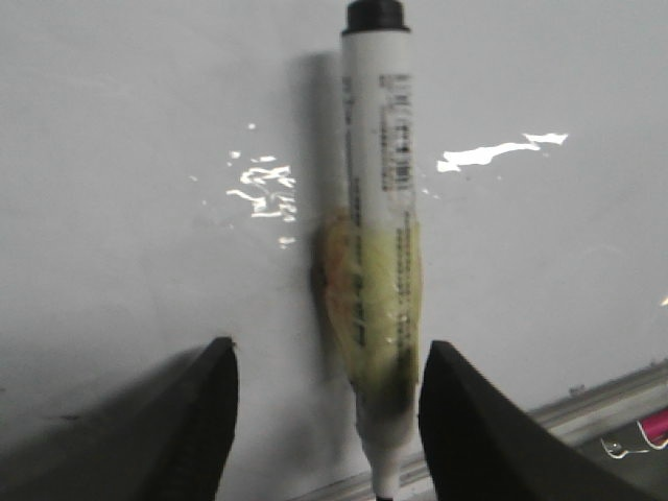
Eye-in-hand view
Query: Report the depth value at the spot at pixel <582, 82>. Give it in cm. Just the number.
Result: 17.6
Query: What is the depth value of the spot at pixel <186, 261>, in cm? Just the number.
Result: 13.5
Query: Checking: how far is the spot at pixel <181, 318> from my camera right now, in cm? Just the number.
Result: 13.7
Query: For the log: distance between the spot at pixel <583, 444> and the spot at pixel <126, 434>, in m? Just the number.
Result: 0.192
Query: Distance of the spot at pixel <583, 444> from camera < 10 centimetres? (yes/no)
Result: No
